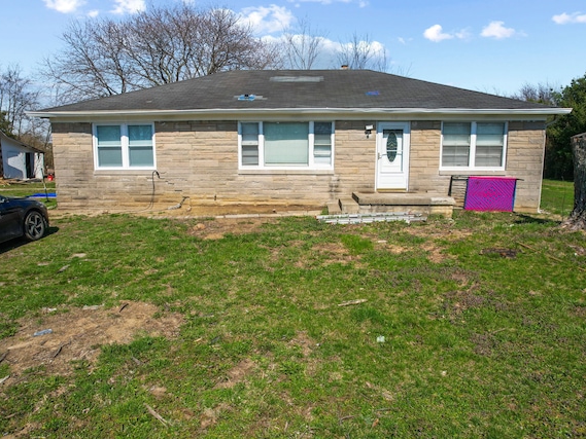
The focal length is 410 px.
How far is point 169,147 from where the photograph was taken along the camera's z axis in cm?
1204

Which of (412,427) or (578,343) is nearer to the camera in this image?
(412,427)

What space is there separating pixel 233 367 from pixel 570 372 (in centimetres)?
289

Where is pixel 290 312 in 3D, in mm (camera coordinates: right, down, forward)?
(-23, 1063, 4672)

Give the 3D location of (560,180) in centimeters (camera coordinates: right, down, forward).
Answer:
(1845, -270, 2794)

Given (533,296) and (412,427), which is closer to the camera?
(412,427)

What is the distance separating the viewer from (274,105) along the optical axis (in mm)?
11550

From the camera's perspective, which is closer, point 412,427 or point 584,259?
point 412,427

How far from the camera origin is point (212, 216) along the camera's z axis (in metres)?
10.2

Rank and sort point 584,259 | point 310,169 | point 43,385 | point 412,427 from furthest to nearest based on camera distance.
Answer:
point 310,169 > point 584,259 > point 43,385 > point 412,427

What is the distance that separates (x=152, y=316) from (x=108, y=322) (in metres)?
0.46

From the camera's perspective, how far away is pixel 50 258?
274 inches

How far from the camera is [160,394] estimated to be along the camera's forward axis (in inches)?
127

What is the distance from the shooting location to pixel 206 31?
31151 mm

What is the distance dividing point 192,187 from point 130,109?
9.07 ft

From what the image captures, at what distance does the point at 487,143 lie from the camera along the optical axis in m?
11.6

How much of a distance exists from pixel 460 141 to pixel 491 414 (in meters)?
10.0

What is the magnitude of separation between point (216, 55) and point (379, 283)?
30.5 meters

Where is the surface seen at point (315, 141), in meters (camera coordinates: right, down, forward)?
(0.66, -2.28, 11.84)

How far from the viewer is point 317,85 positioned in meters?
13.7

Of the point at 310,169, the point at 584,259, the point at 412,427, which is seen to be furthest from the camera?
the point at 310,169

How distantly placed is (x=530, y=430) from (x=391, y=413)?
94cm

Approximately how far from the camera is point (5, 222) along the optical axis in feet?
24.5
